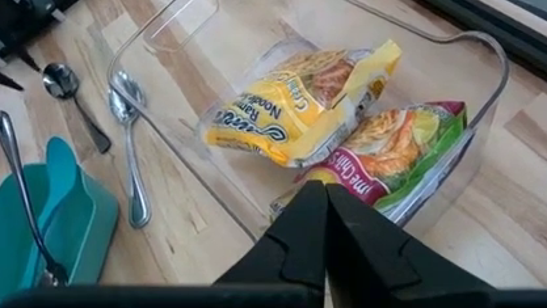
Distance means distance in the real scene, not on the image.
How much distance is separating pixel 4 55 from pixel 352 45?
0.511 metres

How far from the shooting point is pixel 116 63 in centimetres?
51.4

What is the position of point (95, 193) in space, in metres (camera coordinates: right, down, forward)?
(-0.154, 0.034, 0.374)

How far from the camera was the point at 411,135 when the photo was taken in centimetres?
22.3

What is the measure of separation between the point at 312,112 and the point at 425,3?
0.194 meters

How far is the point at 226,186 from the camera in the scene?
0.373m

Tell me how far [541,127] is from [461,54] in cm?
8.7

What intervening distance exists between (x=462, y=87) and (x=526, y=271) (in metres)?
0.143

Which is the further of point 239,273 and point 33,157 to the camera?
point 33,157

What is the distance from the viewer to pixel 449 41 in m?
0.350

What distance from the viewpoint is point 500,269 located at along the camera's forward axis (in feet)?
0.871

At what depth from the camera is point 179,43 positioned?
48.8 cm

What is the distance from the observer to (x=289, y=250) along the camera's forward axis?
6.9cm

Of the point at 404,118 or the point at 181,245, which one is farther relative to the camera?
the point at 181,245

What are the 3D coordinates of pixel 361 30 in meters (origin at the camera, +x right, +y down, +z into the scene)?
(0.083, -0.116, 0.393)

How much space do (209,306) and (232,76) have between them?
40.7cm

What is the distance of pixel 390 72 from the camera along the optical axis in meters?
0.279

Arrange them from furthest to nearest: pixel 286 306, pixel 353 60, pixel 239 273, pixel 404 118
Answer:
pixel 353 60, pixel 404 118, pixel 239 273, pixel 286 306

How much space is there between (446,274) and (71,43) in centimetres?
61.8

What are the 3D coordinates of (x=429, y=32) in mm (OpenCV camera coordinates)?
(137, -107, 362)

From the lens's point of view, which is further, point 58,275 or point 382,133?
point 58,275

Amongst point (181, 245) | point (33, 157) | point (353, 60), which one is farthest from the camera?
point (33, 157)

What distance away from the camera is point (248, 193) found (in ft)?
1.184
